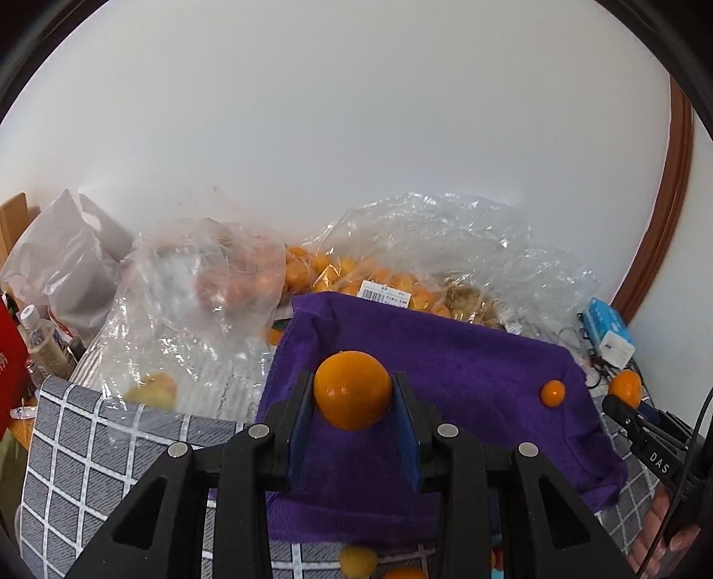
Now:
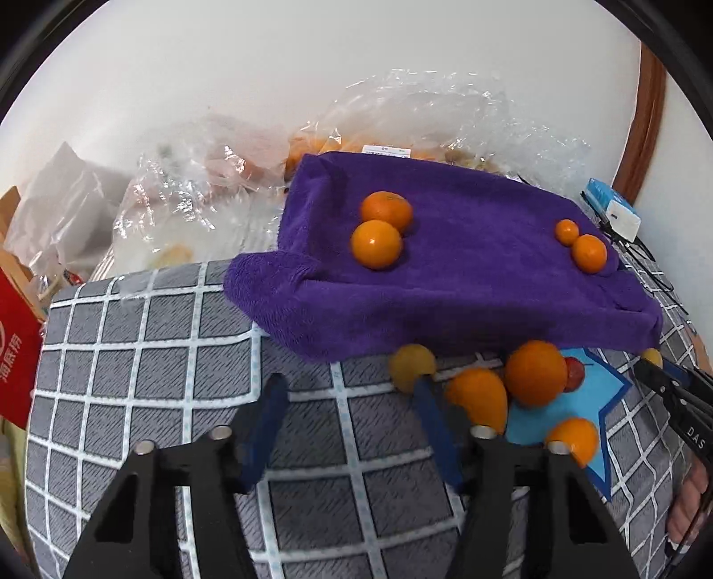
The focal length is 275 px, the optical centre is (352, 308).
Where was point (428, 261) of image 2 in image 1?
[398, 449]
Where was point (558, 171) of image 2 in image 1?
[560, 304]
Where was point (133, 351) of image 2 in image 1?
[122, 483]
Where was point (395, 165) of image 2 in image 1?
[391, 315]
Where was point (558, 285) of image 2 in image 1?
hidden
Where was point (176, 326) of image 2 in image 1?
hidden
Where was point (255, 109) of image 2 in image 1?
[260, 202]
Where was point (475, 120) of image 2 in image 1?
[487, 251]
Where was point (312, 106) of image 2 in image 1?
[320, 211]
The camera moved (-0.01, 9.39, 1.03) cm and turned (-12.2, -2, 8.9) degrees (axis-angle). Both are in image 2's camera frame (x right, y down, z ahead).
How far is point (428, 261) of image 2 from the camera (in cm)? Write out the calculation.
Same point in image 1: (398, 449)
Lens distortion: too large to triangulate
Depth by eye ≈ 19.6 cm
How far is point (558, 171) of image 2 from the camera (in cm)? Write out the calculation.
Same point in image 1: (560, 304)
Lens distortion: too large to triangulate
Depth by eye ≈ 31.4 cm
